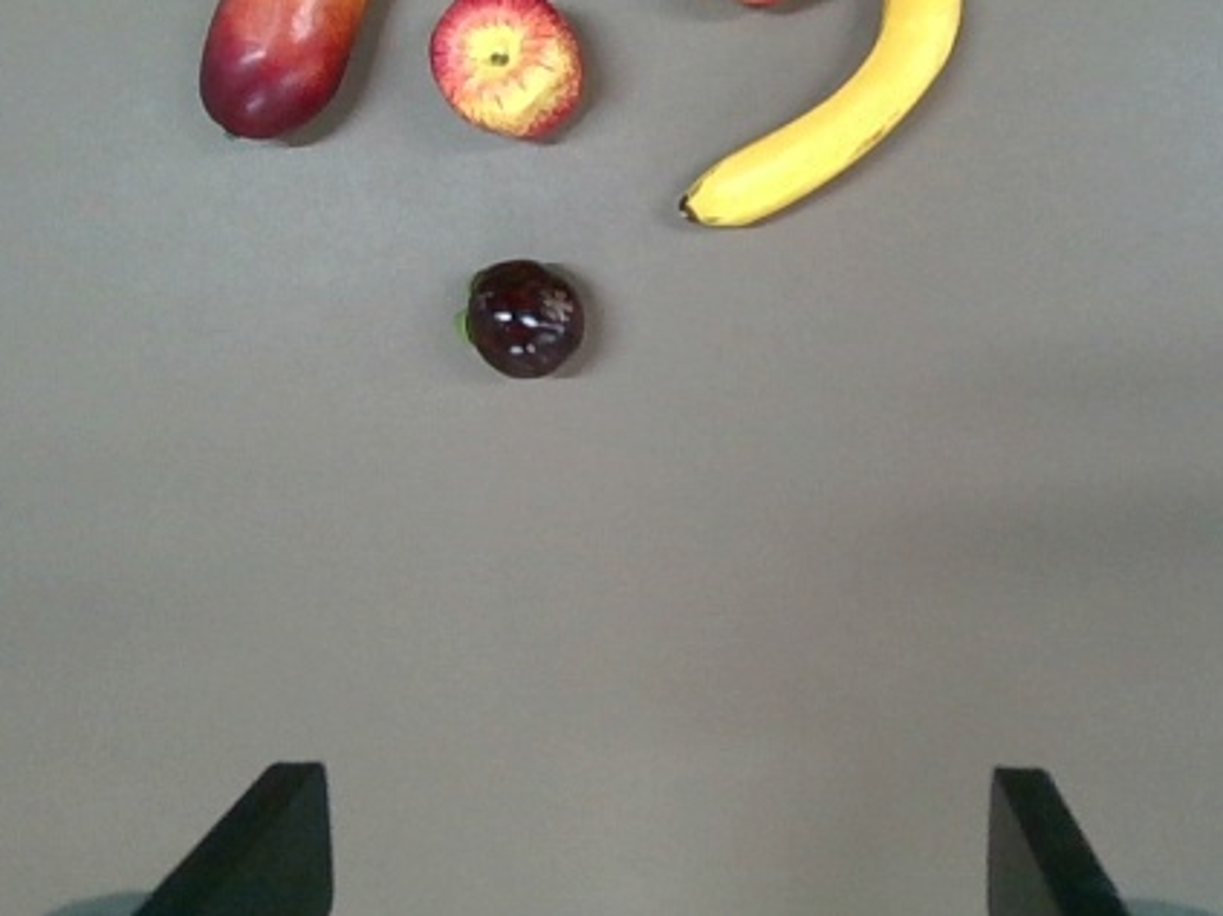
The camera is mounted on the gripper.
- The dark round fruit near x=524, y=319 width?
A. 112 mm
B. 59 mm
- B. 59 mm
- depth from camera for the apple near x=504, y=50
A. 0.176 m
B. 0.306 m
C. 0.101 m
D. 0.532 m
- D. 0.532 m
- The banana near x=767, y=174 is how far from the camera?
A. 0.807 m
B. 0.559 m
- B. 0.559 m
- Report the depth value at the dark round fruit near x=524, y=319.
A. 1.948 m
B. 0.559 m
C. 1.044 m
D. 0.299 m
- B. 0.559 m
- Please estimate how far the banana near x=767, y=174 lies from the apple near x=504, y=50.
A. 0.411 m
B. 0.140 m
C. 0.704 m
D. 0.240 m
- B. 0.140 m
